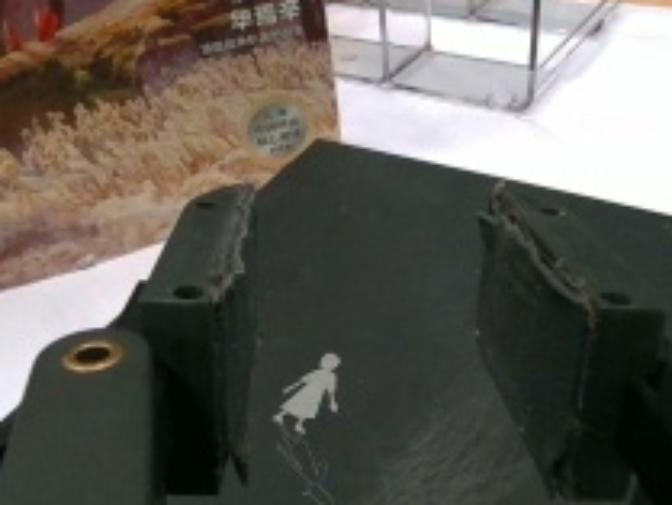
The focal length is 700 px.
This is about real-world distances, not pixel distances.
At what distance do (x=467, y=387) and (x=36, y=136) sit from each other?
0.176 metres

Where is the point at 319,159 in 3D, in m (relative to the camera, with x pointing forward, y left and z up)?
(0.250, 0.006, 0.034)

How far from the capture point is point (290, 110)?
27.9cm

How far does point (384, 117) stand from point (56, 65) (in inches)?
6.50

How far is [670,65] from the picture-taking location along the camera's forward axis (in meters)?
0.359

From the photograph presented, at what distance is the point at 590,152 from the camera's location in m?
0.305

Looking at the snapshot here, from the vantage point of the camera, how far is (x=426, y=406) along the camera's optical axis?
162 millimetres

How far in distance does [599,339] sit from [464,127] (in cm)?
27.2

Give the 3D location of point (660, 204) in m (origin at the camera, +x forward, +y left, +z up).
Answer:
(0.272, -0.125, 0.019)

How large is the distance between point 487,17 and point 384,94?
0.110m

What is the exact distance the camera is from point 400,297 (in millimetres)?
190

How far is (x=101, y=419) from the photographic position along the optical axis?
0.200ft

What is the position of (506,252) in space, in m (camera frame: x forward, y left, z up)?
(0.093, -0.022, 0.000)

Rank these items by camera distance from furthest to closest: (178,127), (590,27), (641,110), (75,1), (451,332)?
(590,27), (641,110), (178,127), (75,1), (451,332)

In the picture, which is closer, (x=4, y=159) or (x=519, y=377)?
(x=519, y=377)

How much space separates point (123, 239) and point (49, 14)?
0.298 ft

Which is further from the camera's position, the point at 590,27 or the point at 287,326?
the point at 590,27

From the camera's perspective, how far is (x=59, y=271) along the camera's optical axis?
275 mm

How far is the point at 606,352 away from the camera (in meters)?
0.073

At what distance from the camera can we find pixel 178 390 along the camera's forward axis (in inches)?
2.94

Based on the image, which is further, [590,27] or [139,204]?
[590,27]

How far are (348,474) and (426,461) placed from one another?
16 millimetres

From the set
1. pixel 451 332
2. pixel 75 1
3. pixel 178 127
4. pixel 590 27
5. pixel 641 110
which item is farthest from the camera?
pixel 590 27
